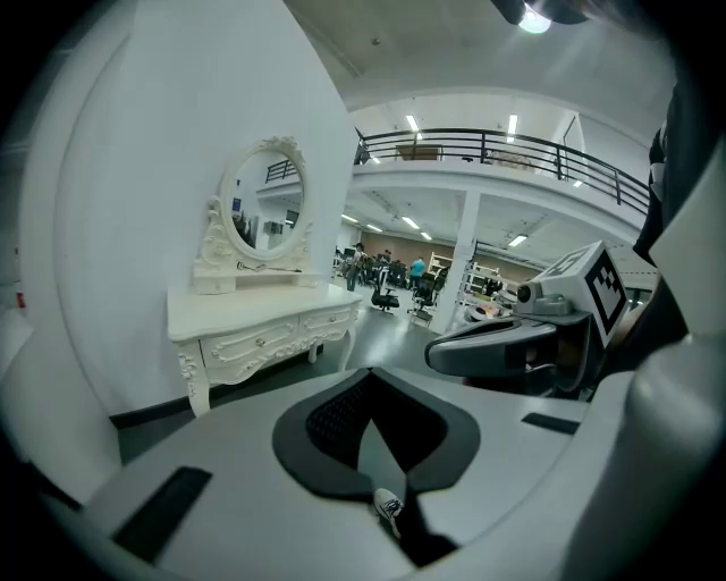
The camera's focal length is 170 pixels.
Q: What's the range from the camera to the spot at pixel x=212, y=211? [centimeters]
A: 56.1 cm
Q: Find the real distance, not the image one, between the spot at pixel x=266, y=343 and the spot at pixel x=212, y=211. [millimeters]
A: 613 mm
